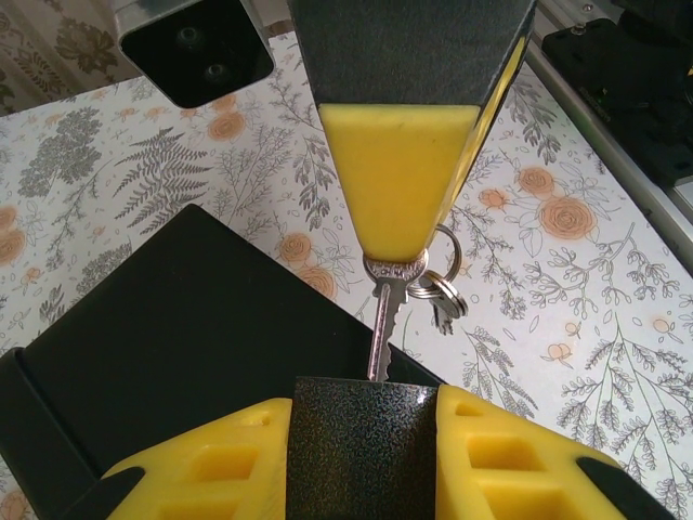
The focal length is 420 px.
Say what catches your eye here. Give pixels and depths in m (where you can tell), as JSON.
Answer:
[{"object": "key ring", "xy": [433, 290]}, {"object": "padlock", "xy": [366, 460], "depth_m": 0.081}, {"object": "black box", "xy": [162, 325], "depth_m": 0.122}]

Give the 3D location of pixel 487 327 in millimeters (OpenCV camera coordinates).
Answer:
(94, 46, 286)

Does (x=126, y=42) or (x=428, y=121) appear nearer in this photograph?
(x=428, y=121)

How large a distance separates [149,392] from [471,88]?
0.109 m

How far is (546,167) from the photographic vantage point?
0.346 m

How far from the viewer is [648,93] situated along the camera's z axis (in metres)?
0.336

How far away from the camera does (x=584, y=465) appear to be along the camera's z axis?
2.42 inches

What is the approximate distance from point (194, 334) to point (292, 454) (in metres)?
0.054

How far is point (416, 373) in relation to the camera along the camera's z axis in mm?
103

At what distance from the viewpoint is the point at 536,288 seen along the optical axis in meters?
0.295

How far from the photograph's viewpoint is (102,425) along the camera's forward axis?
0.109m

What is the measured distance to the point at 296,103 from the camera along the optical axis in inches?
17.09

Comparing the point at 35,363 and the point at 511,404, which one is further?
the point at 511,404

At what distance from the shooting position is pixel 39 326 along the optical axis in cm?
34.5

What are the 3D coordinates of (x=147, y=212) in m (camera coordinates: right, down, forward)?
(-0.188, -0.044, 0.390)

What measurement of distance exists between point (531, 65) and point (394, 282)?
40.5 centimetres

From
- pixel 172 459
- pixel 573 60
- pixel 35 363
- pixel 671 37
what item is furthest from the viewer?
pixel 573 60

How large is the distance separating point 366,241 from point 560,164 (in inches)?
11.92
